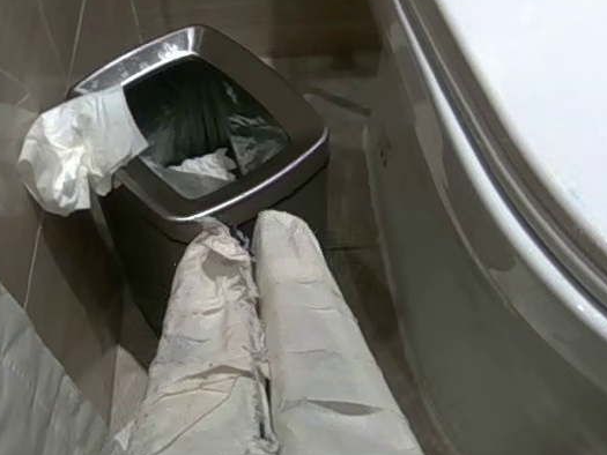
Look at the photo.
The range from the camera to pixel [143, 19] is 112 centimetres.
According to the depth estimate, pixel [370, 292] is 90 centimetres from the camera.
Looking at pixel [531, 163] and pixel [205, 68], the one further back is pixel [205, 68].
